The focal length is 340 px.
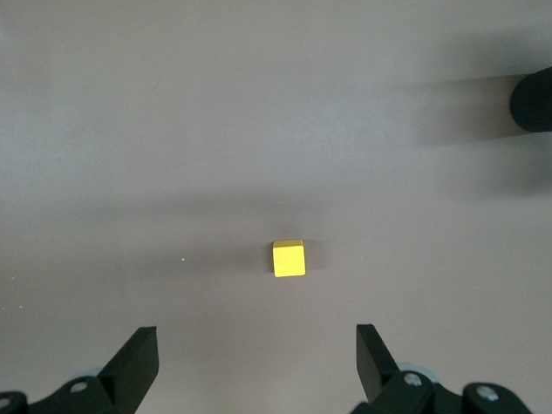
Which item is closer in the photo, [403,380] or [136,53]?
[403,380]

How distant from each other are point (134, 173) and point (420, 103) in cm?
49.0

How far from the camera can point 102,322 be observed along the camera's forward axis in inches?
24.17

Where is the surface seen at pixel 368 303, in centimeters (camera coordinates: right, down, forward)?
(16.4, 17.1, 59.4)

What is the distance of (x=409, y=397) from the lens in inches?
3.78

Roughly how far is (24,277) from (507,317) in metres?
0.866

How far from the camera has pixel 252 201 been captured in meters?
0.576

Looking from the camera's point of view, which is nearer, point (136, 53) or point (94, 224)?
point (136, 53)

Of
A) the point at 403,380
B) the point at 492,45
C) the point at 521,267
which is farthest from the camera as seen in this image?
the point at 521,267

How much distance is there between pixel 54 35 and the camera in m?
0.548

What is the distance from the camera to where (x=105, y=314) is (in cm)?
61.1

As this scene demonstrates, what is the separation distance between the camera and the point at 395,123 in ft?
1.808

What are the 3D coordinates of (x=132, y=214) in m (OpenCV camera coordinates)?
(-0.249, 0.014, 0.585)

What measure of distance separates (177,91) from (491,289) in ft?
2.088

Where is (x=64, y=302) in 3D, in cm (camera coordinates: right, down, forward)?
(-38.5, 17.4, 61.0)

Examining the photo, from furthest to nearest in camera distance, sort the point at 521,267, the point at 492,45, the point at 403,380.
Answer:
the point at 521,267
the point at 492,45
the point at 403,380

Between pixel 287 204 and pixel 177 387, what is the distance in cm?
40.2

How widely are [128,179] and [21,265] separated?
255 mm

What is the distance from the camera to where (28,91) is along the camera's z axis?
1.843ft

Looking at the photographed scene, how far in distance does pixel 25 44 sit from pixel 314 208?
0.544 m

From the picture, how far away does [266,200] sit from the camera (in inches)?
22.63

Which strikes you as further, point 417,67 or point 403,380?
point 417,67

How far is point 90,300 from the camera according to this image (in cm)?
60.9
